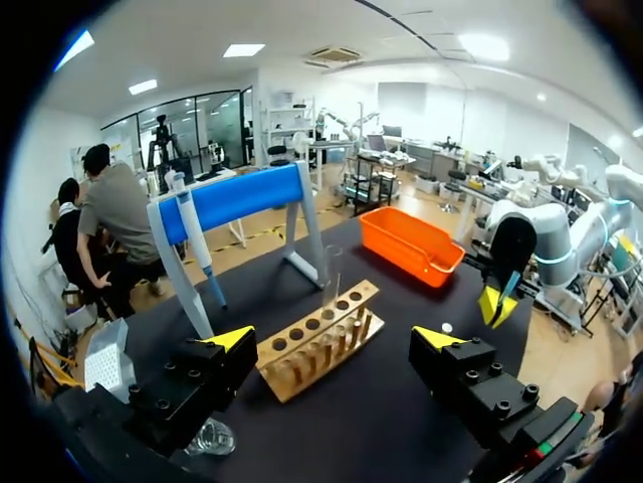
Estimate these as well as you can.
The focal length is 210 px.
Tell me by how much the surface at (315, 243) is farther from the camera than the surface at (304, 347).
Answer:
0.13 metres.
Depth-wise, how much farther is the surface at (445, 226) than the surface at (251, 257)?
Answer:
0.54 metres.
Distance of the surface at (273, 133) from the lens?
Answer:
3.92 metres.
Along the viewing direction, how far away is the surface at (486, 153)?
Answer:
2.80 metres.
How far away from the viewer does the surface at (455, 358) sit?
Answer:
0.06 metres.
